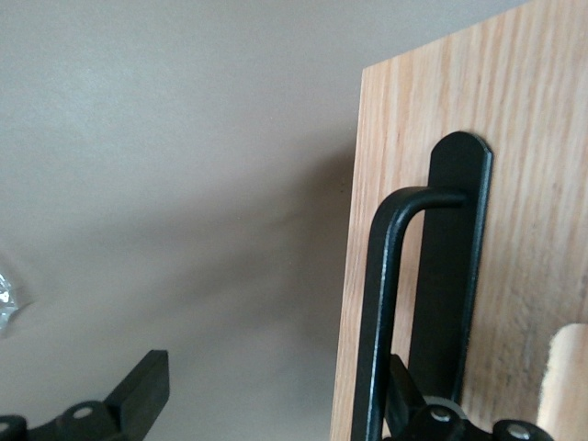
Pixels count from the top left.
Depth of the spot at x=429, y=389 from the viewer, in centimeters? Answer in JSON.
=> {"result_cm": 15.2}
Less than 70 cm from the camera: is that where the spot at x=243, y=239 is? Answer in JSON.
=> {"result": true}
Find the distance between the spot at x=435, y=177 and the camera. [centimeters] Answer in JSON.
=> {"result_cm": 15.0}
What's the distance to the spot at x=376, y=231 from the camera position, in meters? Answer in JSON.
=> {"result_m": 0.129}
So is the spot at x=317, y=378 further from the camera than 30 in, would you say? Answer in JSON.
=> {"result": false}
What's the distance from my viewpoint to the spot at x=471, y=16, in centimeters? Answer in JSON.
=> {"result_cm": 39.9}
